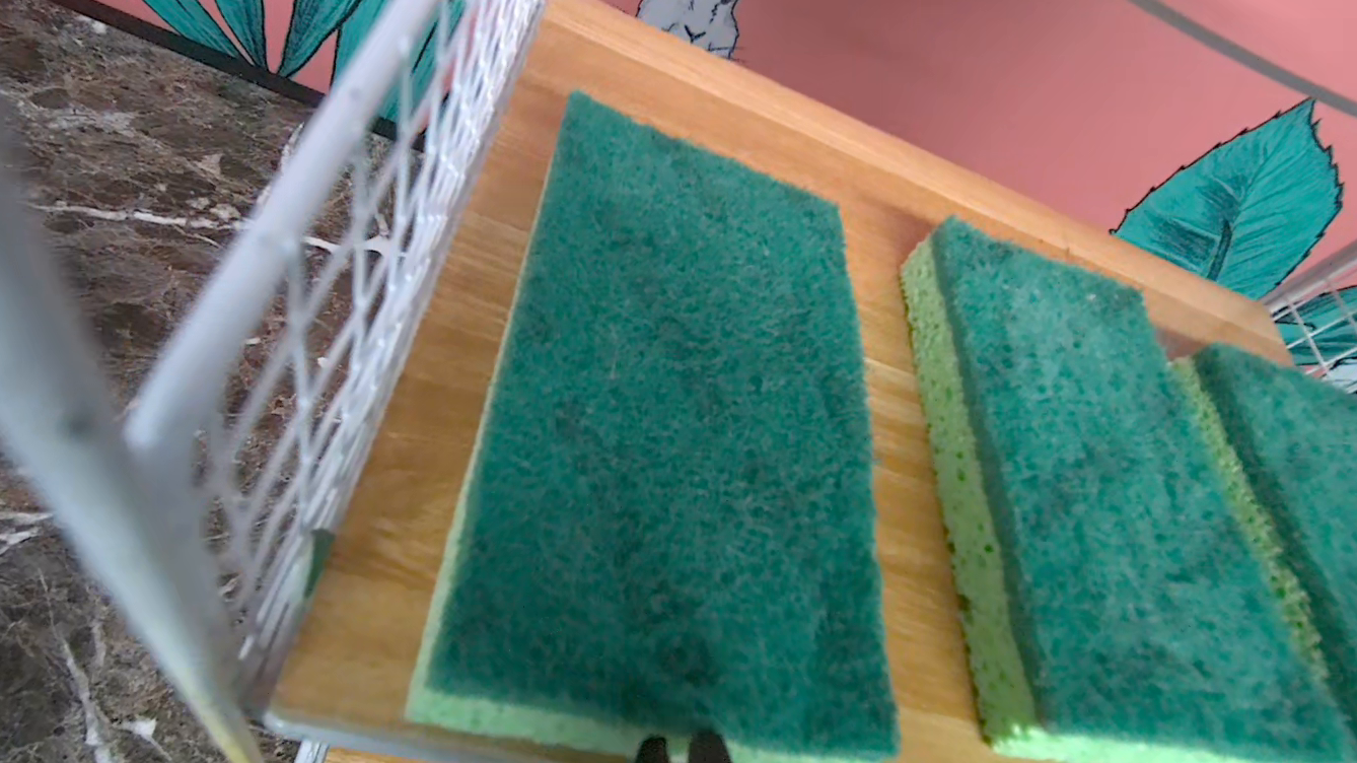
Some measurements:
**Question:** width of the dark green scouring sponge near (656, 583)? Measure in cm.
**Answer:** Probably around 6.8cm.

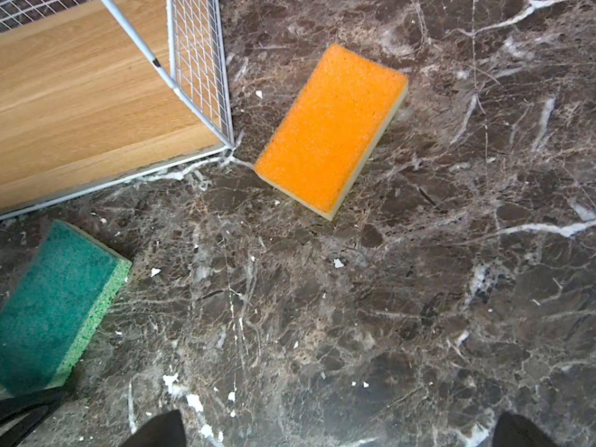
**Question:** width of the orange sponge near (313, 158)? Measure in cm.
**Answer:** Probably around 7.1cm.

